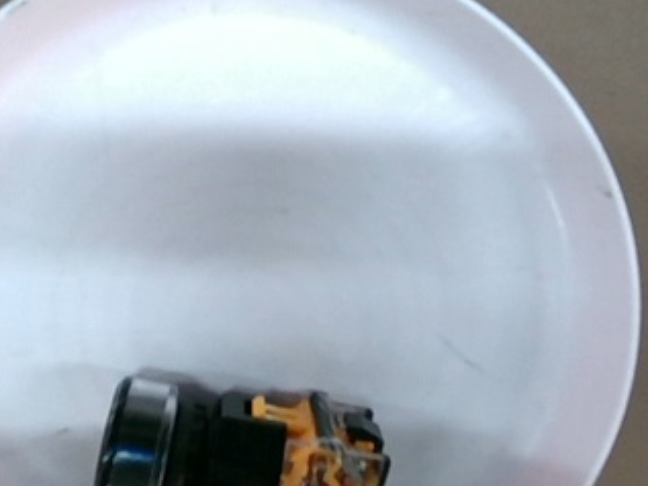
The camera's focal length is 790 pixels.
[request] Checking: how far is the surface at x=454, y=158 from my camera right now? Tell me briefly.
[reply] I'd estimate 19.5 cm.
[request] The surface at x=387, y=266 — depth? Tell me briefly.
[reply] It's about 20.1 cm away.
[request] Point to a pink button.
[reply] I can't answer that: there isn't a pink button in the photo.
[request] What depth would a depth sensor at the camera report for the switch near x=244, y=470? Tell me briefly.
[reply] I'd say 18.2 cm.
